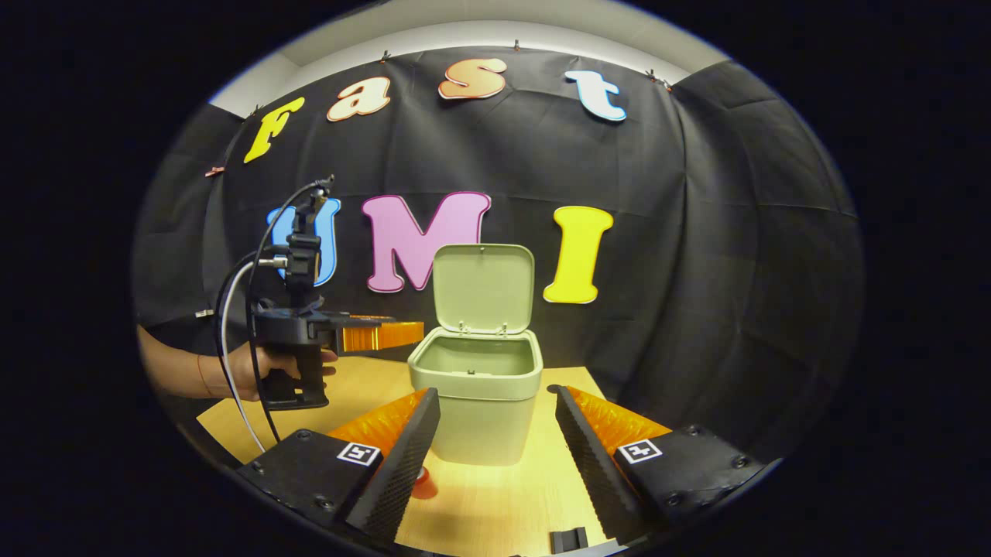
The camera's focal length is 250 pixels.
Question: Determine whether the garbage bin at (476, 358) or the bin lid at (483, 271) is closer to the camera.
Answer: the bin lid

